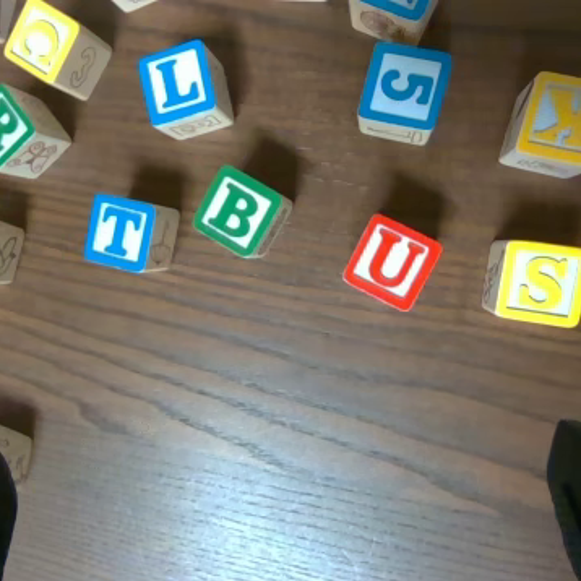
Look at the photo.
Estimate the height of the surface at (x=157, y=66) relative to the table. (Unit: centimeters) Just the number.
3.0
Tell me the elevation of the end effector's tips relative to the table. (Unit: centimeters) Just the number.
15.5
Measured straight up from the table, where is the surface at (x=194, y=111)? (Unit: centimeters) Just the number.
3.0
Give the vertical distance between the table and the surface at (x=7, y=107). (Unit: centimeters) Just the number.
3.0
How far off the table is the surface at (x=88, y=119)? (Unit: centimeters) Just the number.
0.0
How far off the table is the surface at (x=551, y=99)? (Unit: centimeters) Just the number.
3.0
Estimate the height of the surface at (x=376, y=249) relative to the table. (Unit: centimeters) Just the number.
3.0
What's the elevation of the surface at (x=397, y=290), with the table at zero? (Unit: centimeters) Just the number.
3.1
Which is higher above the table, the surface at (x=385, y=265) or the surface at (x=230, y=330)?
surface at (x=385, y=265)
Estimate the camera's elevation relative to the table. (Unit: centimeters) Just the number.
24.4
